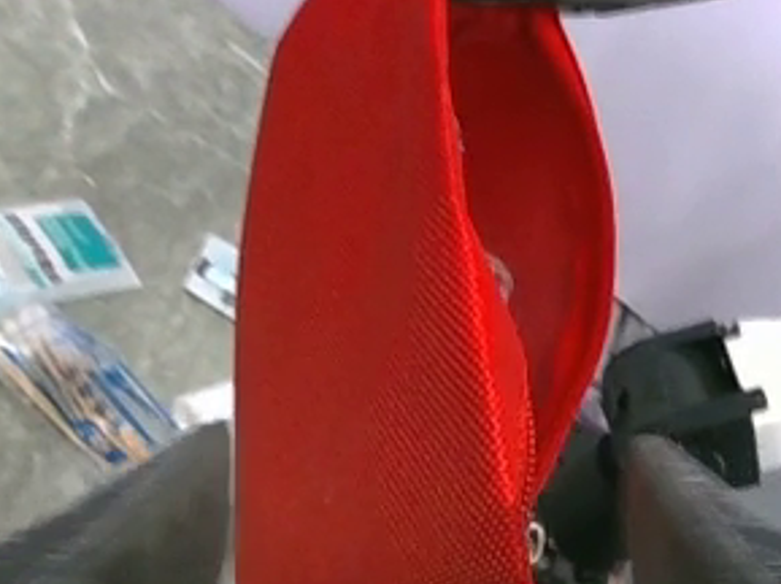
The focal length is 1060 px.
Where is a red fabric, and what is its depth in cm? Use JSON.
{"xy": [428, 139], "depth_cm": 17.1}
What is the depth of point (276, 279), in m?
0.203
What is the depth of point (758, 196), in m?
0.787
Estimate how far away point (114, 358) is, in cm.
45.9
